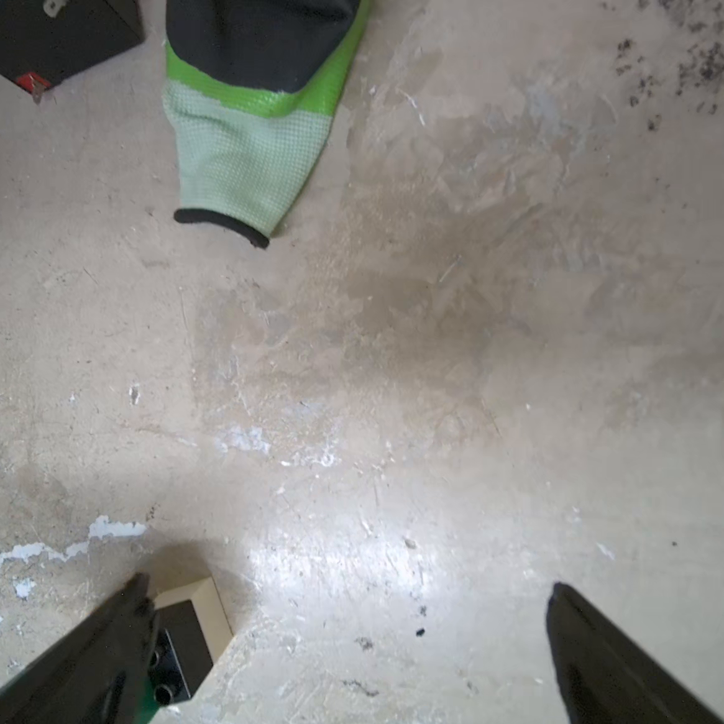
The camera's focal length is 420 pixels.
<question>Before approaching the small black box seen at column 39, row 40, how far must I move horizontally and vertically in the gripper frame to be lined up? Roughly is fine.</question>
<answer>Shift 14 centimetres to the left and 13 centimetres up.</answer>
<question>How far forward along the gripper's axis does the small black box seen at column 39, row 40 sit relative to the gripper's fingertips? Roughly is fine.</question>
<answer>17 centimetres in the pointing direction.</answer>
